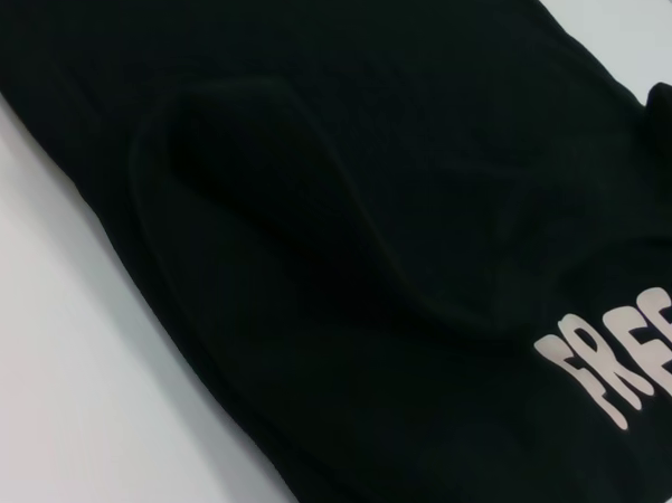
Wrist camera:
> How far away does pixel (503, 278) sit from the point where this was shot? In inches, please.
Its depth is about 12.6 in.
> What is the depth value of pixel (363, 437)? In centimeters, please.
That's 23.0 cm.
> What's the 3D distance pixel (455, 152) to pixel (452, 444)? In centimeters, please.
It's about 17.8 cm.
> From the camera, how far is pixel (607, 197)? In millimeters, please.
I'd say 416 mm.
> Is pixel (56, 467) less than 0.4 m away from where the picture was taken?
yep
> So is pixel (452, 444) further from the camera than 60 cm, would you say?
nope
